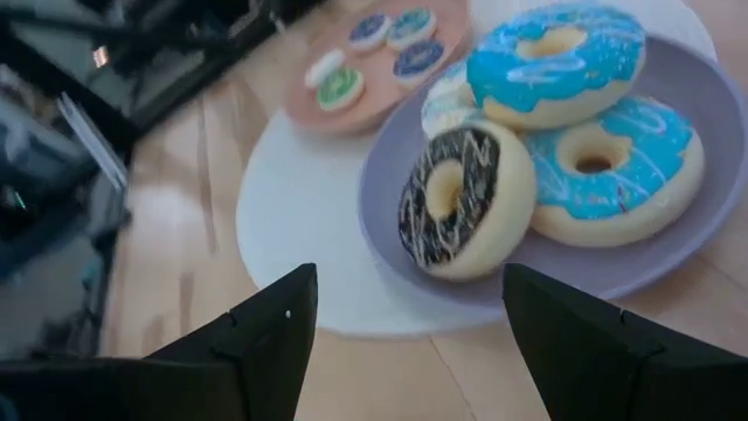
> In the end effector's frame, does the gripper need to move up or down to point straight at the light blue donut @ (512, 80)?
up
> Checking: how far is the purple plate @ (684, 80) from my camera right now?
about 7.5 inches
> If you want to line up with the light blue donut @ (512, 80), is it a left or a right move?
right
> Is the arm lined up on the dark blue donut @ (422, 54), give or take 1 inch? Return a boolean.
false
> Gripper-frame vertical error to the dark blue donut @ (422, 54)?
up 2.7 inches
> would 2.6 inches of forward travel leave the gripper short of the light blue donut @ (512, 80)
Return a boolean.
true
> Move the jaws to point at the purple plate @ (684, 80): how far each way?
right 5.8 inches, up 2.0 inches
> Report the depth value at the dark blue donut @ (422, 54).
about 12.5 inches
